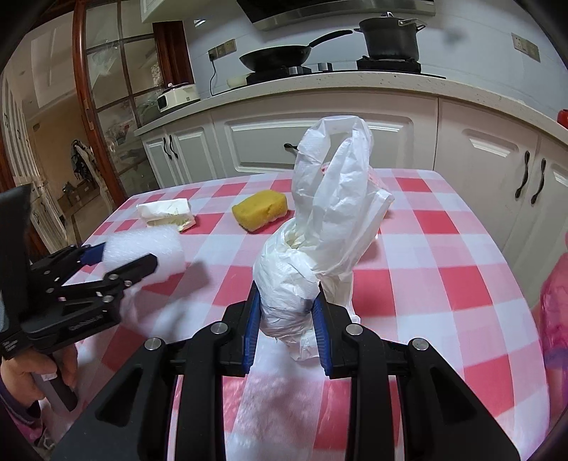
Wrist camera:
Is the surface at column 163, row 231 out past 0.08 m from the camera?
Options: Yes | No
Yes
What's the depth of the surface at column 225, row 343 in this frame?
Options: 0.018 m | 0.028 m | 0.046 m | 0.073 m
0.073 m
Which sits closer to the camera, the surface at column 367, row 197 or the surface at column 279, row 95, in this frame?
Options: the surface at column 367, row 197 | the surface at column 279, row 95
the surface at column 367, row 197
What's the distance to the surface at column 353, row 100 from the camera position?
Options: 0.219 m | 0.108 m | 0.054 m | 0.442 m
0.442 m
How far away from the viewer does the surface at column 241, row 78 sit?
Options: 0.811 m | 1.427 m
0.811 m
